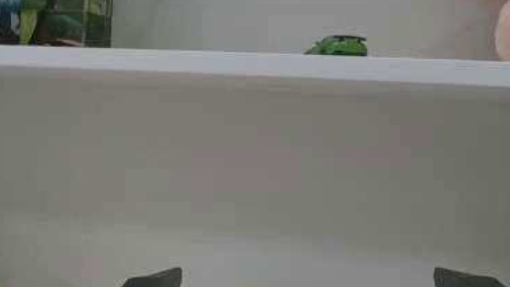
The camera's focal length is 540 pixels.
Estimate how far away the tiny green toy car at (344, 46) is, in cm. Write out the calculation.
Physical size ≈ 4.5 cm
Edges: (315, 46), (366, 46)
Apparent size = 366 - 315 = 51 px
Distance from the camera = focal length * physical size / apparent size = 540 * 4.5 / 51 = 47.6 cm
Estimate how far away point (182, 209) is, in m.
0.701
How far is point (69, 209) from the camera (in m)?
0.737
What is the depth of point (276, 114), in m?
0.667
